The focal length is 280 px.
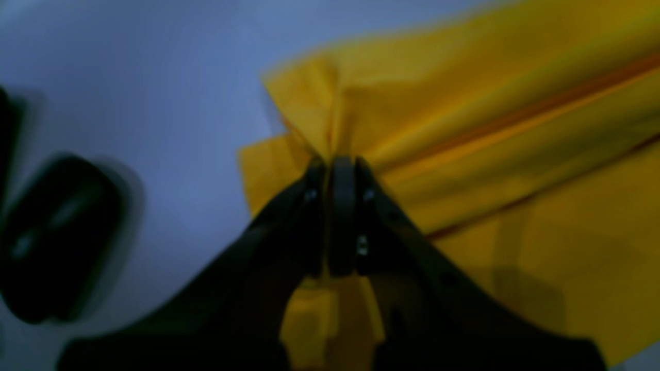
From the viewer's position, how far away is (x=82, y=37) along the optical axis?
209 mm

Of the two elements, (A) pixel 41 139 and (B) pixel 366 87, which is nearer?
(B) pixel 366 87

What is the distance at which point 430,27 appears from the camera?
0.464ft

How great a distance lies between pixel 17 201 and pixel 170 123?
0.11m

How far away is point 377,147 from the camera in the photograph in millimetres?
135

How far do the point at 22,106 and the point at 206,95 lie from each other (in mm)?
178

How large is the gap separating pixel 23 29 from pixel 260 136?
0.834ft

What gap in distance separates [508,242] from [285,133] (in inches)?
4.78

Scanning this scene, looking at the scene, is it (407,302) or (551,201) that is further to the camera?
(551,201)

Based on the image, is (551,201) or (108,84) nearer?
(551,201)

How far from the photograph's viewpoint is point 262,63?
164 mm

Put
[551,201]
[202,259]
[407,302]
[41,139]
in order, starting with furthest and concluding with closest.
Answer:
[41,139], [202,259], [551,201], [407,302]

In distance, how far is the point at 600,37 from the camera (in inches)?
5.14

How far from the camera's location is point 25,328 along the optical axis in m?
0.20

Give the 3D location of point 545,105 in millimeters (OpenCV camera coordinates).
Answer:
(97, -38, 128)

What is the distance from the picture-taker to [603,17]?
0.13 m

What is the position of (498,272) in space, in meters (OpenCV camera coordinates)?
(0.075, 0.039, 0.129)

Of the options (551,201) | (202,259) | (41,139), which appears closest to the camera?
(551,201)

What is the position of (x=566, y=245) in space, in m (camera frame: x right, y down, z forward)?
(0.104, 0.025, 0.125)

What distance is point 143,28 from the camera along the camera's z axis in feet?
0.63

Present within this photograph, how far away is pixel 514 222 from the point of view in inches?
5.12

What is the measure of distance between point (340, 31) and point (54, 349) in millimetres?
285

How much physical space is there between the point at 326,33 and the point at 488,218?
129 millimetres
